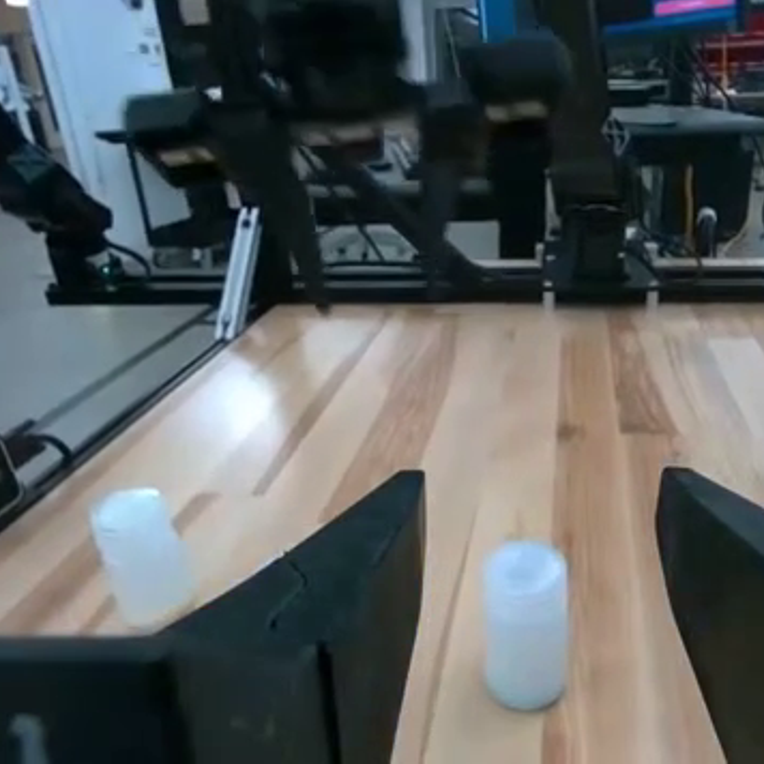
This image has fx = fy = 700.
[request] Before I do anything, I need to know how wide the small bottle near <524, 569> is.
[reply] 31 millimeters
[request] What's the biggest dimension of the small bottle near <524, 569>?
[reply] 66 millimeters
